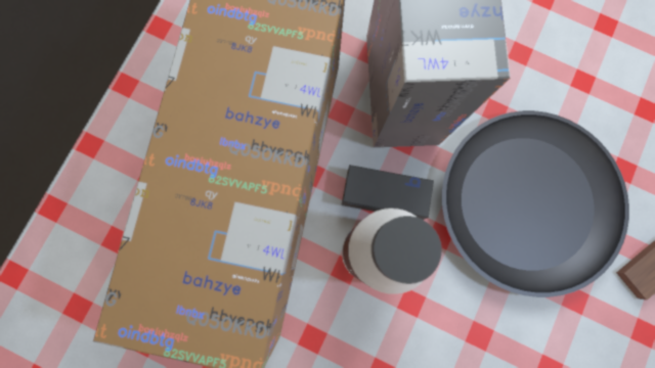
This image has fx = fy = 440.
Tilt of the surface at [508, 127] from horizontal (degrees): 36
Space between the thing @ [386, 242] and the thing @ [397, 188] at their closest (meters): 0.008
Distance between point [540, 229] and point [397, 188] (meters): 0.117
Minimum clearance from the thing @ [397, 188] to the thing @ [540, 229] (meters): 0.008
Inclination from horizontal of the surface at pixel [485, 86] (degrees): 90
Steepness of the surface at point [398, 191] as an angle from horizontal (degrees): 0
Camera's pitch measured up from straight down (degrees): 9
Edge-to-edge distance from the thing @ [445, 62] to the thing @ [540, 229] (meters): 0.010
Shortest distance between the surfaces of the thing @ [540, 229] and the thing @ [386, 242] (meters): 0.033
